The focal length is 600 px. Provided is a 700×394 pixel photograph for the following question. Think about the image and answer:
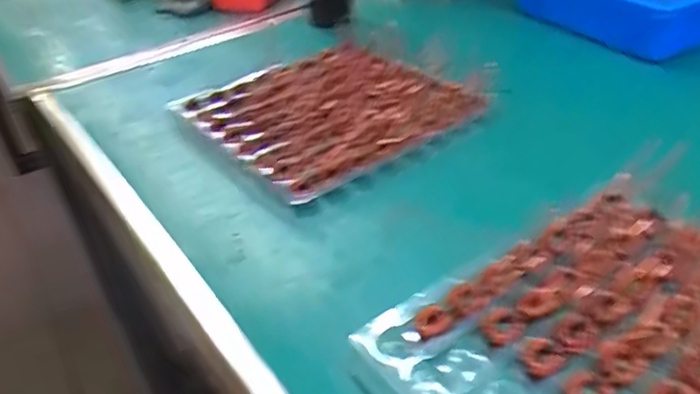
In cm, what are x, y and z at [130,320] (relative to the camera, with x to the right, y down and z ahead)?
(-53.2, 30.0, 144.6)

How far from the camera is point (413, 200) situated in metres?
0.56

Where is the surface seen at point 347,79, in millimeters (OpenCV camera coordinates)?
(-3, -145, 737)

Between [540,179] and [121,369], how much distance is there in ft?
4.22

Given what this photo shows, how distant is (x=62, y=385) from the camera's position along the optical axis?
1.60m

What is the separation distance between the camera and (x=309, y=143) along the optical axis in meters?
0.62

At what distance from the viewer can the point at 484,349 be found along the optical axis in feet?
1.32

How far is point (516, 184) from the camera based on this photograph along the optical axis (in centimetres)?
62.0

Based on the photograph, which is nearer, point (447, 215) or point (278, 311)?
point (278, 311)

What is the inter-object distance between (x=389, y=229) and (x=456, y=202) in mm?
83

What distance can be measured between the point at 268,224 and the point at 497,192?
0.764ft

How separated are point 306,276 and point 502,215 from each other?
219 mm

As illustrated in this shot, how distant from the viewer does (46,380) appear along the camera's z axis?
5.251 ft

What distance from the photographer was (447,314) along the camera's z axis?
0.42 m

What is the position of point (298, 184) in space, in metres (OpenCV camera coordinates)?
(-0.049, -0.012, 0.576)

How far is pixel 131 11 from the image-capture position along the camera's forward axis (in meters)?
1.03

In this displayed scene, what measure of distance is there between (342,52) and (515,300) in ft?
1.58

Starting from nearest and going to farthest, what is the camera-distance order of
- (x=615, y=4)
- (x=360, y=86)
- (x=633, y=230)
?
(x=633, y=230) < (x=360, y=86) < (x=615, y=4)

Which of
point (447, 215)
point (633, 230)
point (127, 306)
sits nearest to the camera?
point (633, 230)

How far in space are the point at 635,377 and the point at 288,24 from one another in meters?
0.76

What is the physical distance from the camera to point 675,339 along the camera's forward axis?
1.252ft

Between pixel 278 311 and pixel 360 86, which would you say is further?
pixel 360 86

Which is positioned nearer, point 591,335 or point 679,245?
point 591,335
